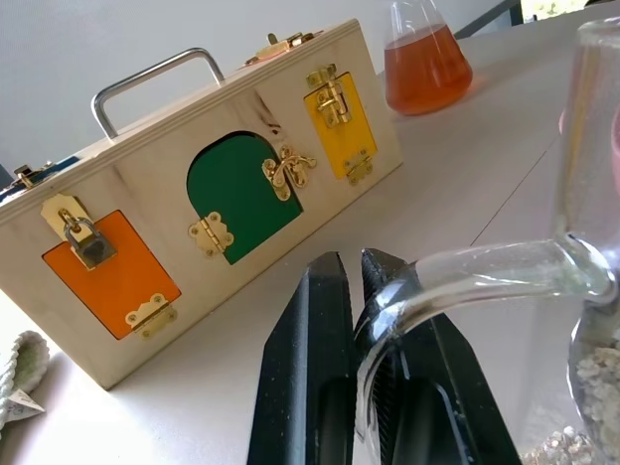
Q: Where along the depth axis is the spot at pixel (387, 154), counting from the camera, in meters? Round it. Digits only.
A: 0.36
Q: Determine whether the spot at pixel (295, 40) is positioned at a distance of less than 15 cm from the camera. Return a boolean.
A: False
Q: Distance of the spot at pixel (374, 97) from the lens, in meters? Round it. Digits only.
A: 0.33
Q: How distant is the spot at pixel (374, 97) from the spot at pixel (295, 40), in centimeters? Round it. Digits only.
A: 8
